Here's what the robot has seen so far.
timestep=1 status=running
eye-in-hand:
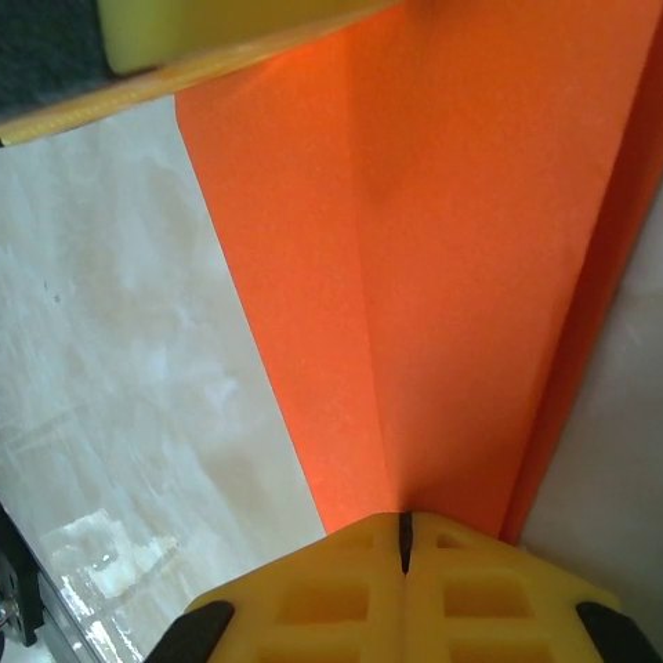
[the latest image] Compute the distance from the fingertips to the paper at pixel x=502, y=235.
About 5.5 centimeters.
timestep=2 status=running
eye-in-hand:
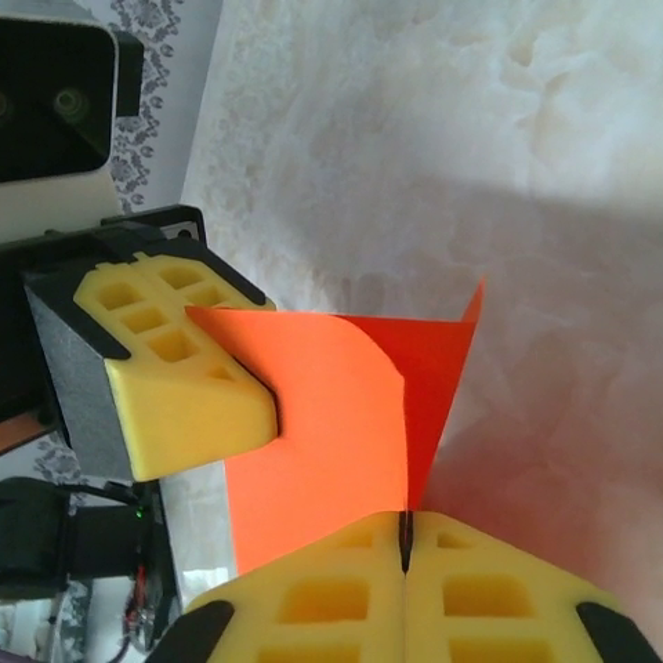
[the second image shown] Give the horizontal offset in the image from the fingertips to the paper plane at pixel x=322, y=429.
2.0 centimeters to the left.
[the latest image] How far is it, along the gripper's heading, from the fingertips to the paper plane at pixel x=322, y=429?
About 3.9 centimeters.
